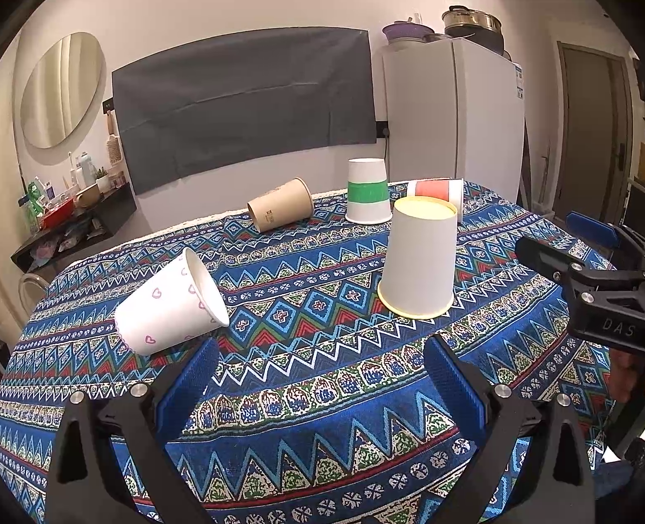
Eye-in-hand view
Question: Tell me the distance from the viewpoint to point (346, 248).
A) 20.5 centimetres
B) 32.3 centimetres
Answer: B

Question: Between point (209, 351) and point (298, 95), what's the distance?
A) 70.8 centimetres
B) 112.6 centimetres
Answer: B

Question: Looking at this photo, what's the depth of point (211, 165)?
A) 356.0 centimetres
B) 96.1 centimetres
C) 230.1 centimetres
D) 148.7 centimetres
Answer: B

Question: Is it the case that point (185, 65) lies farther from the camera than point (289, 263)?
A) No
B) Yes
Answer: B

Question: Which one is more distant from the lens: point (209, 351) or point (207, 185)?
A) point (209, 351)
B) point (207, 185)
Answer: B

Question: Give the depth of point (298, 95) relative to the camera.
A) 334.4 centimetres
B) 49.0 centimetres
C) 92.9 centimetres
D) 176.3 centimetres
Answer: C

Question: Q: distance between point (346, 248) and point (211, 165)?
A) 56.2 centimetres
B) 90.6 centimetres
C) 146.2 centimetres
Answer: B

